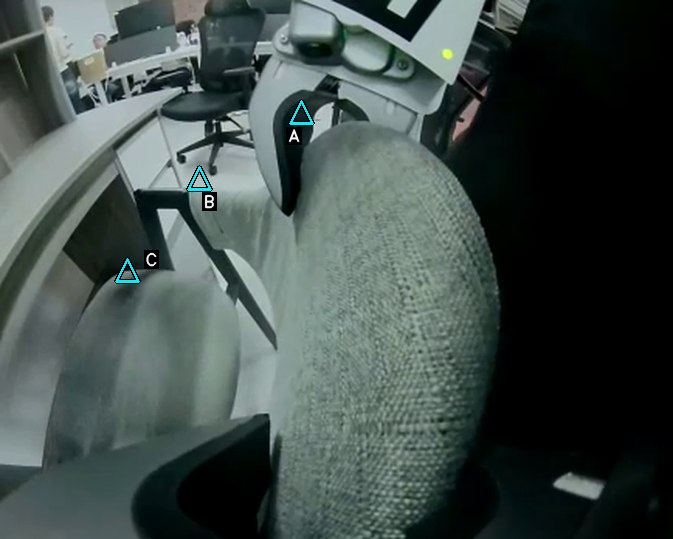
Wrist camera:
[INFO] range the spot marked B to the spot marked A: 170.0 centimeters
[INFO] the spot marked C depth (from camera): 57.2 centimeters
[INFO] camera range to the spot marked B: 147.6 centimeters
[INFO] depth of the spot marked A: 16.2 centimeters
